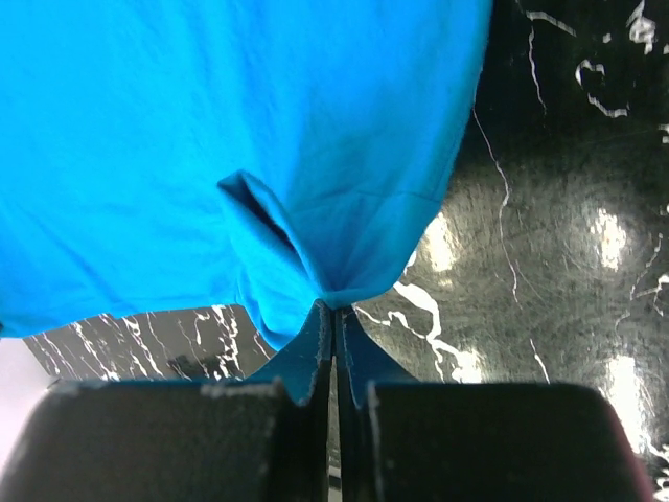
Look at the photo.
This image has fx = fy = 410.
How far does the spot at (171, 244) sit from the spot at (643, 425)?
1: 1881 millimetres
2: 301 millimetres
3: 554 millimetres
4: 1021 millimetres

2

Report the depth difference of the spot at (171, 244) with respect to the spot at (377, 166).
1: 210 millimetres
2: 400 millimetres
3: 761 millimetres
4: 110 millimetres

4

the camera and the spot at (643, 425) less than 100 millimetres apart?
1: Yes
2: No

2

